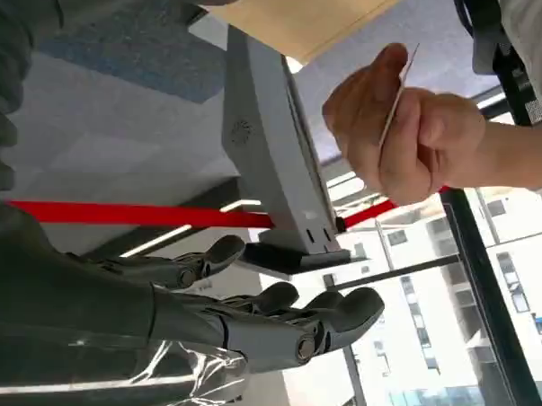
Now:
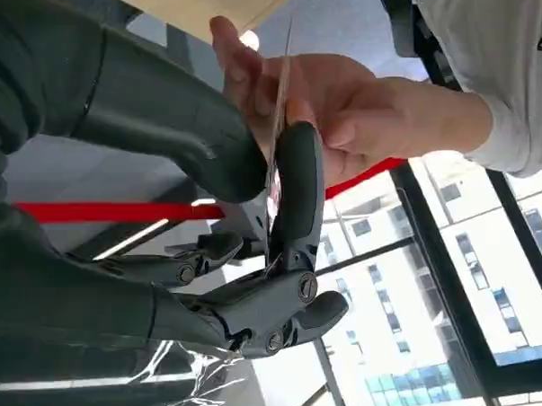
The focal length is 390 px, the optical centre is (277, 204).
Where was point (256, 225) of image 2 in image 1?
[303, 234]
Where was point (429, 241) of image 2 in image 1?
[469, 257]
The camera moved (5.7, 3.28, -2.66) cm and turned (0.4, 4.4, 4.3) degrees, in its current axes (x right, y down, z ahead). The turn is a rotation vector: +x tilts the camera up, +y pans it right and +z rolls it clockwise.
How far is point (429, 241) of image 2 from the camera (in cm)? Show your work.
Same point in image 1: (469, 257)
Lens distortion: small
With the camera's turn undone = (469, 257) rotated by (-0.4, -4.4, -4.3) degrees = (437, 245)
Parallax in x = 437 - 429 = 8 px, too small to triangulate
Estimated depth: about 303.4 cm
